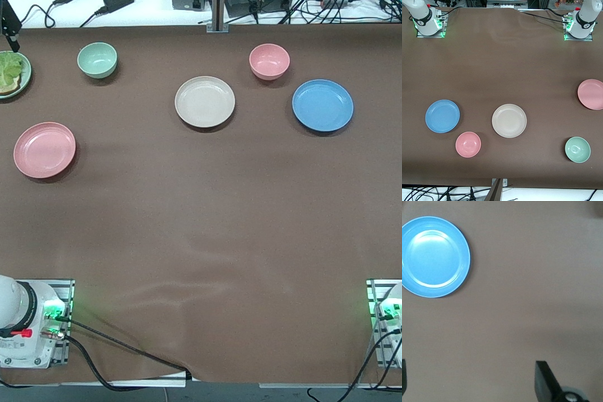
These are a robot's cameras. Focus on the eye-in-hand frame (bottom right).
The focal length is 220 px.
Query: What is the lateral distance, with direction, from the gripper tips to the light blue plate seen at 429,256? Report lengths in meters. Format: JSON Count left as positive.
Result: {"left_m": 0.130}
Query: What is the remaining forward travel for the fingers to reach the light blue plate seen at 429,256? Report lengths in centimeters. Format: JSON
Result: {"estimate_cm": 39.9}
